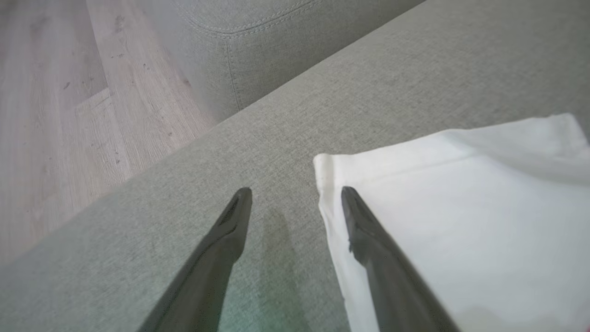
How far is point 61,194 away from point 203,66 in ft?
2.095

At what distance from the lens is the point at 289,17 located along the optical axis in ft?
0.836

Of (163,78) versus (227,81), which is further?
(163,78)

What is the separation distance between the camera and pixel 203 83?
0.308 meters

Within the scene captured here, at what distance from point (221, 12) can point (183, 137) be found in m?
0.436

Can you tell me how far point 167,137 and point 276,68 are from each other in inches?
19.17

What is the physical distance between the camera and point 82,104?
72.6 centimetres

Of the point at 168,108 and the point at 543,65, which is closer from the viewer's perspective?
the point at 543,65

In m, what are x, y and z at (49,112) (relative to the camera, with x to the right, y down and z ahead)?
(-0.850, -0.219, 0.734)

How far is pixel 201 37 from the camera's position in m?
0.263

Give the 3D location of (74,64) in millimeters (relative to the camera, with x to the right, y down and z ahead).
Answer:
(-854, -432, 827)

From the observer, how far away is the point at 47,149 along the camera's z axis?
0.664 meters

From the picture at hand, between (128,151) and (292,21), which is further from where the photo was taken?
(128,151)

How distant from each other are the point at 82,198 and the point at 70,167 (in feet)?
0.418

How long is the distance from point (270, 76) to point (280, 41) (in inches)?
1.59

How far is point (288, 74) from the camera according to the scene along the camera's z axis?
0.280 m

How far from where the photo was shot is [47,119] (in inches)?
28.36

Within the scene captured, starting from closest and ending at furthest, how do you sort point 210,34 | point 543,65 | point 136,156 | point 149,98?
point 543,65
point 210,34
point 136,156
point 149,98

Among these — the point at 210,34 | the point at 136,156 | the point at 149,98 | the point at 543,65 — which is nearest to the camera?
the point at 543,65

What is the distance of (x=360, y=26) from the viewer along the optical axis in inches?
11.22

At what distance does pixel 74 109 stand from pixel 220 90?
0.787 m

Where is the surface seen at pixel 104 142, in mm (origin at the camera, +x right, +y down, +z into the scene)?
(-560, -99, 646)

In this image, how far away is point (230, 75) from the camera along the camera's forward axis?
0.889 feet
